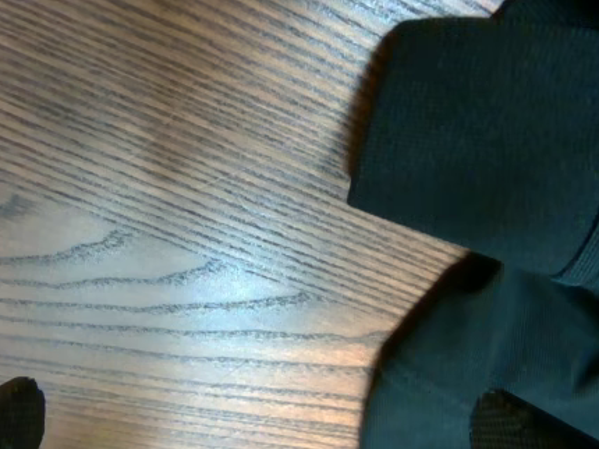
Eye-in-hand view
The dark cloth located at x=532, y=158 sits 9.2 centimetres from the gripper's fingertips.
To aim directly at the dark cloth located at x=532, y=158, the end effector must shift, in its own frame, up.
